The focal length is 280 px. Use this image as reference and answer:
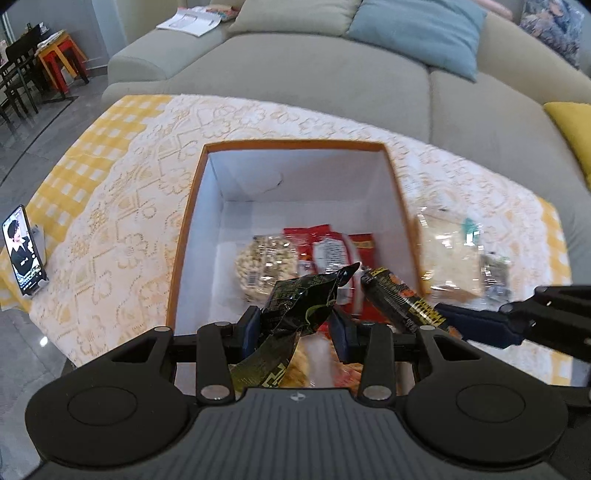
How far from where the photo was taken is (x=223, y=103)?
0.52 m

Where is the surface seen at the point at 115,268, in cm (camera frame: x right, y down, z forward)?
(-26.4, 3.0, 33.7)

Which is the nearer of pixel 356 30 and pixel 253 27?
pixel 356 30

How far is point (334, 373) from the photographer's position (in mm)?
262

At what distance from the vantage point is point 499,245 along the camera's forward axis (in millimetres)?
363

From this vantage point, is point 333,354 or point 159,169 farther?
point 159,169

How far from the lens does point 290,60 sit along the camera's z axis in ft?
2.03

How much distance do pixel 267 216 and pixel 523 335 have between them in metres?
0.33

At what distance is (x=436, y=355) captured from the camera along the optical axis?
0.07 metres

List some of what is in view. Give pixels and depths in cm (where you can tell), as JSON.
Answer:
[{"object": "lace tablecloth", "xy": [122, 229]}, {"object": "orange box", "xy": [187, 236], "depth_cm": 24.5}, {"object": "red packet", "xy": [332, 251], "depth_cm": 31.7}, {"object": "round clear-wrapped snack", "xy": [264, 268]}, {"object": "crumpled black-and-yellow packet", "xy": [296, 307], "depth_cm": 12.8}]

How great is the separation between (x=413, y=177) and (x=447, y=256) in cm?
16.1

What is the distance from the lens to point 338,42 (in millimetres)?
671

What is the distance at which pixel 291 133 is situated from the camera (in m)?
0.47

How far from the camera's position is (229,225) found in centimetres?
36.8

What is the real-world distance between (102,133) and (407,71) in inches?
32.07

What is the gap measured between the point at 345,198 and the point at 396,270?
0.484 ft

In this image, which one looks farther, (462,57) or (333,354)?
(462,57)

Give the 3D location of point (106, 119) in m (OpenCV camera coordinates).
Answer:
(-0.489, -0.330, 0.527)
